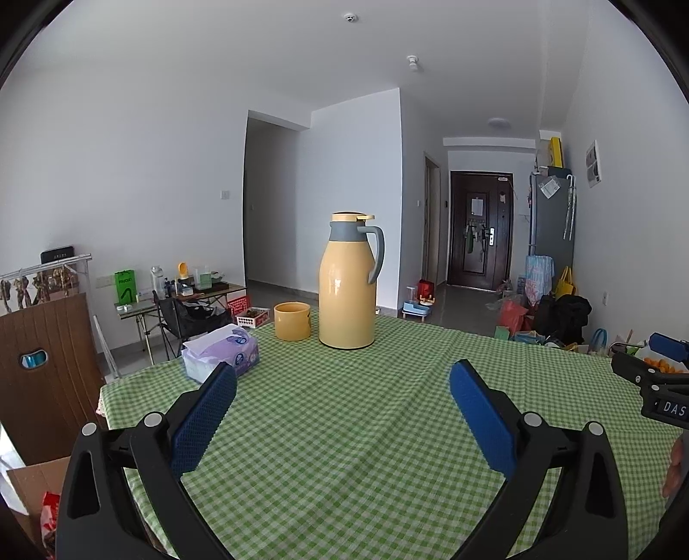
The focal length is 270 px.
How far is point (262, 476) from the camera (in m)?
0.248
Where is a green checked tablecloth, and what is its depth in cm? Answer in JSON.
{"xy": [345, 452], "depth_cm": 29.7}
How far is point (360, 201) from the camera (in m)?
3.004
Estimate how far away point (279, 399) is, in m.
0.405
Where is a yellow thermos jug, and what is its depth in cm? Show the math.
Location: (348, 282)
Edge pixels: (341, 349), (358, 211)
Apparent size = sqrt((358 - 341)^2 + (349 - 211)^2) = 139 px
Actual size ≈ 30.8 cm
Depth = focal length * actual size / apparent size = 270 * 30.8 / 139 = 59.8 cm
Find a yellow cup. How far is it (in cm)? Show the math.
Location: (292, 321)
Edge pixels: (274, 322), (310, 321)
Apparent size = sqrt((310 - 274)^2 + (322 - 321)^2) = 36 px
Actual size ≈ 8.8 cm
Depth = focal length * actual size / apparent size = 270 * 8.8 / 36 = 66.0 cm
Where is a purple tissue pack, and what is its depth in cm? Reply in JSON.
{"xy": [222, 351], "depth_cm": 44.7}
